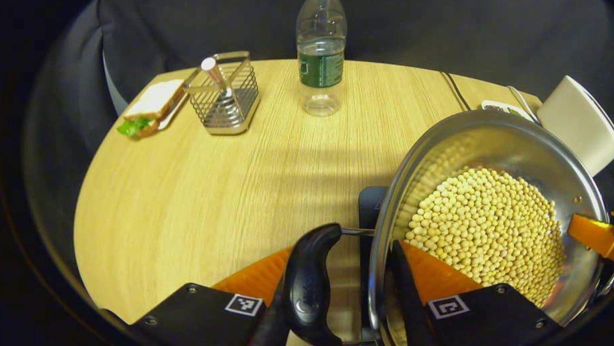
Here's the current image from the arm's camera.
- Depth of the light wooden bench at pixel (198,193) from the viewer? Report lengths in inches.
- 9.4 inches
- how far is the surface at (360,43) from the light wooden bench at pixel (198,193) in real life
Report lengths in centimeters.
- 44.0 centimeters
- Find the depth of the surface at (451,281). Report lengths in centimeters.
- 7.1 centimeters
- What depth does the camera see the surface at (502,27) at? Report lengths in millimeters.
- 222 millimeters
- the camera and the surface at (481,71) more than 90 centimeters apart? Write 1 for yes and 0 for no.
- 0
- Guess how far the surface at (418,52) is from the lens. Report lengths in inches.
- 14.3 inches
